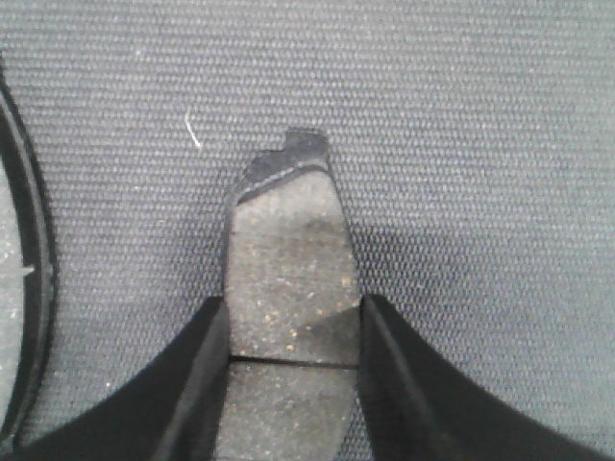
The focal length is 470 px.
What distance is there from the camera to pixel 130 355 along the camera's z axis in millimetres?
147

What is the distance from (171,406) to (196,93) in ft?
0.305

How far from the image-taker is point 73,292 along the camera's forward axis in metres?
0.145

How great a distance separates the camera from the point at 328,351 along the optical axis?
115mm

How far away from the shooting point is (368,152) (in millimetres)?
140

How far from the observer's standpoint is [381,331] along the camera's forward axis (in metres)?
0.095

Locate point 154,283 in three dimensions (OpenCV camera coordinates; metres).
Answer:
(-0.044, 0.023, 0.145)

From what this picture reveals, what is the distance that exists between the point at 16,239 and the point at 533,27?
0.509 ft

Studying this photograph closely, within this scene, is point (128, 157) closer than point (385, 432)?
No

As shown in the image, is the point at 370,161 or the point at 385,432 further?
the point at 370,161

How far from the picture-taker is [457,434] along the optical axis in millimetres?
61

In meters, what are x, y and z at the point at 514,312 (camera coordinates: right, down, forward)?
(0.066, 0.032, 0.148)

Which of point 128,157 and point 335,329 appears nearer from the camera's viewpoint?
point 335,329

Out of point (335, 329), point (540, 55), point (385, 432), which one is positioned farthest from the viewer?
point (540, 55)

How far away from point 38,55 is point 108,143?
0.031m

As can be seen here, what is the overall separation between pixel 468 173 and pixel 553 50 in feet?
0.137

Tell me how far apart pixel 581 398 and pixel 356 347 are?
0.088m

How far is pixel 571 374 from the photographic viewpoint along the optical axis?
15.1 centimetres

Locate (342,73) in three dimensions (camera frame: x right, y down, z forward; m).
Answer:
(0.013, -0.039, 0.138)

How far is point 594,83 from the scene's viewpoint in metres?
0.139

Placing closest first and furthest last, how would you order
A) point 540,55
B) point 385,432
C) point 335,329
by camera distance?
point 385,432 < point 335,329 < point 540,55

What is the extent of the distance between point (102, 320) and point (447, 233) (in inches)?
4.27

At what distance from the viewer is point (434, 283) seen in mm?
146
